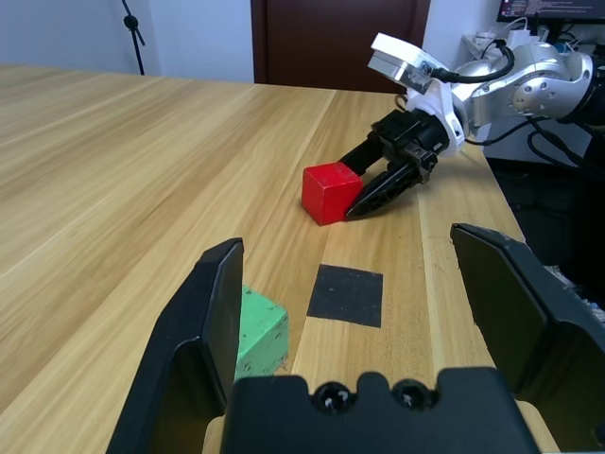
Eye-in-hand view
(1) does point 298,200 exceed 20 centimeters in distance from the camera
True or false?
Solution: True.
